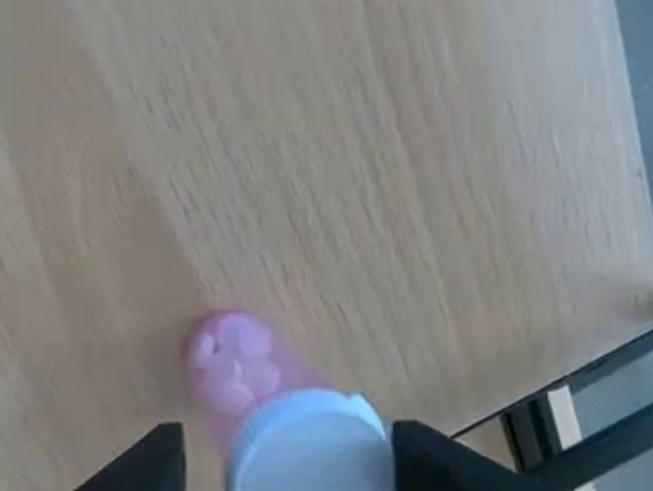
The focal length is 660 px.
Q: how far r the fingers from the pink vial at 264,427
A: 0.016 meters
